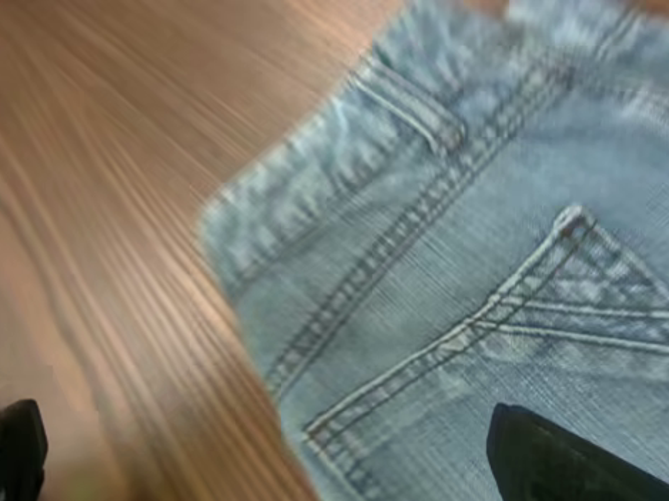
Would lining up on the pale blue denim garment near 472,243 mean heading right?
Yes.

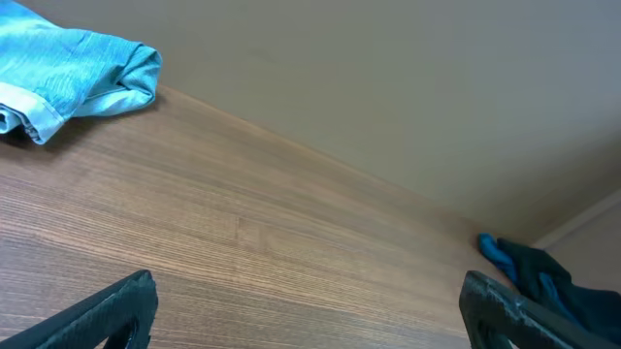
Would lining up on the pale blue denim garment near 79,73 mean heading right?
No.

